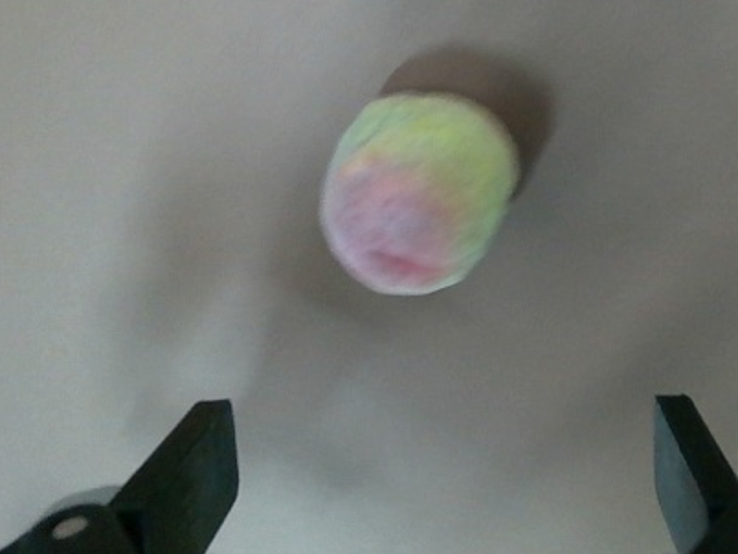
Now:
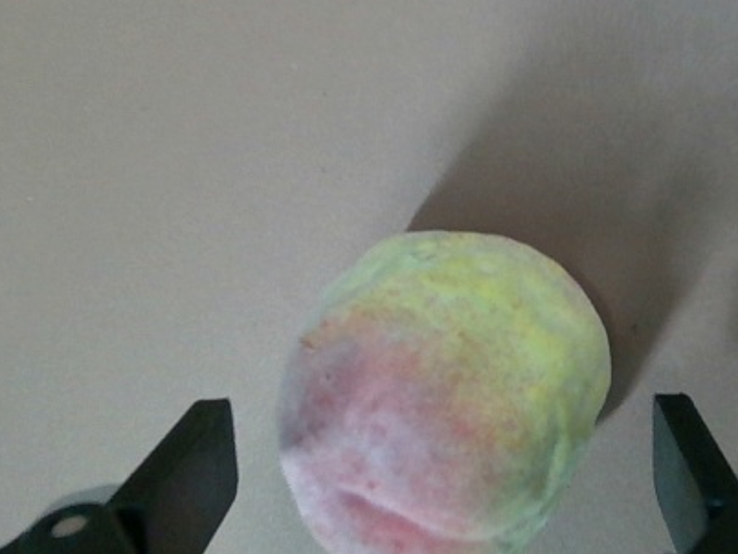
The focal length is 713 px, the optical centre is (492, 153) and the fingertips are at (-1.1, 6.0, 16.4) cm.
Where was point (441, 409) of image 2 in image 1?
[424, 202]
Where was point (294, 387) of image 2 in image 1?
[337, 197]
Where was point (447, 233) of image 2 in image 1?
[415, 96]
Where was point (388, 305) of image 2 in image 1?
[387, 147]
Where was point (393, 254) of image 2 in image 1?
[384, 113]
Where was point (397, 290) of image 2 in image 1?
[391, 138]
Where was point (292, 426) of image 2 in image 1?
[338, 218]
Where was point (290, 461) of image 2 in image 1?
[338, 235]
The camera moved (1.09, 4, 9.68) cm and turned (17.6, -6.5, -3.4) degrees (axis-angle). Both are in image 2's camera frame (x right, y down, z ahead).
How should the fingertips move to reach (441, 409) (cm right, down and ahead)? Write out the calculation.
Same point in image 1: (424, 202)
Lens distortion: small
Without the rotation = (424, 202) rotated by (-17.6, 6.5, 3.4) degrees = (494, 432)
Shift in x = 494 − 441 = 53 px
Pixels from centre = 494 − 492 = 2 px
Depth = (focal length × move right − pixels from centre × move ahead) / shift = (713 × 1.09 − 2 × 9.68) / 53 = (777.17 − 19.36) / 53 = 757.81 / 53 = 14.3 cm
Right of the camera = (x − centre x) × depth / focal length = (441 − 492) × 14.3 / 713 = -1.0 cm
Down from the camera = (y − centre y) × depth / focal length = (409 − 153) × 14.3 / 713 = 5.1 cm
Offset = (right, down, depth) − fingertips = (-1.0, 5.1, 14.3) − (-1.1, 6.0, 16.4) = (0.1, -0.9, -2.1) cm
Would closing now pinch that exact spot? maybe
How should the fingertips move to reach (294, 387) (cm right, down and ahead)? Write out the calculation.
Same point in image 1: (337, 197)
Lens distortion: small
Without the rotation = (337, 197) rotated by (-17.6, 6.5, 3.4) degrees = (404, 418)
Shift in x = 404 − 294 = 110 px
Pixels from centre = 404 − 492 = -88 px
Depth = (focal length × move right − pixels from centre × move ahead) / shift = (713 × 1.09 − (-88) × 9.68) / 110 = (777.17 − (-851.84)) / 110 = 1629.01 / 110 = 14.8 cm
Right of the camera = (x − centre x) × depth / focal length = (294 − 492) × 14.8 / 713 = -4.1 cm
Down from the camera = (y − centre y) × depth / focal length = (387 − 153) × 14.8 / 713 = 4.9 cm
Offset = (right, down, depth) − fingertips = (-4.1, 4.9, 14.8) − (-1.1, 6.0, 16.4) = (-3.0, -1.1, -1.6) cm
Would closing now pinch that exact spot? maybe
